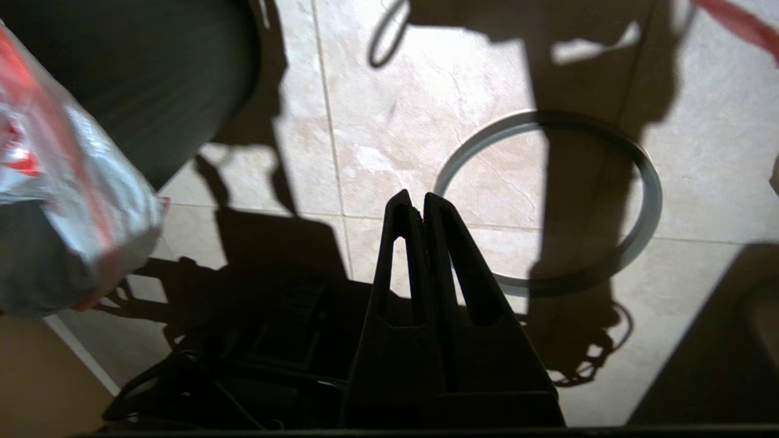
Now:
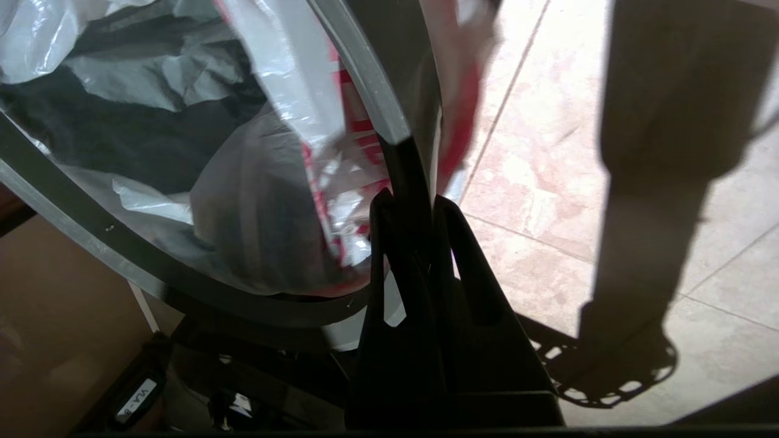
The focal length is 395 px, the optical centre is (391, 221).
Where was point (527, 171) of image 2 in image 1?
[380, 156]
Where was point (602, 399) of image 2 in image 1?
[579, 372]
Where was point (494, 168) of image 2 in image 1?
[351, 163]
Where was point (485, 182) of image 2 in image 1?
[352, 179]
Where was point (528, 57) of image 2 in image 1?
[323, 52]
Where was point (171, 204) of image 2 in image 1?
out of view
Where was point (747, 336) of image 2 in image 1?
[661, 255]
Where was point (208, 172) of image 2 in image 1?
out of view
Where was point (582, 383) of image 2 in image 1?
[551, 361]
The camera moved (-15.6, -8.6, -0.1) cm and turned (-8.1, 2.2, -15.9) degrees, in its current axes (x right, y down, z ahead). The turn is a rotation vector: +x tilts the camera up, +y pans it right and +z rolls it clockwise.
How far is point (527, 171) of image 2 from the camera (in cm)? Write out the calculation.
In image 1: (380, 156)
Lens distortion: small
Corrected for the turn = (380, 156) rotated by (8.1, -2.2, 15.9) degrees = (391, 95)
Parallax in x = 391 − 527 = -136 px
Pixels from centre = 391 − 391 = 0 px
Depth = (focal length × move right − pixels from centre × move ahead) ÷ parallax = (395 × (-15.6) − 0 × (-0.1)) ÷ (-136) = (-6162 − 0) ÷ (-136) = -6162 ÷ (-136) = 45.3 cm
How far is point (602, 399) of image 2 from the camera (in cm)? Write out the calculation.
In image 1: (579, 372)
Lens distortion: small
Corrected for the turn = (579, 372) rotated by (8.1, -2.2, 15.9) degrees = (514, 350)
Parallax in x = 514 − 602 = -88 px
Pixels from centre = 514 − 391 = 123 px
Depth = (focal length × move right − pixels from centre × move ahead) ÷ parallax = (395 × (-15.6) − 123 × (-0.1)) ÷ (-88) = (-6162 − (-12.3)) ÷ (-88) = -6149.7 ÷ (-88) = 69.9 cm
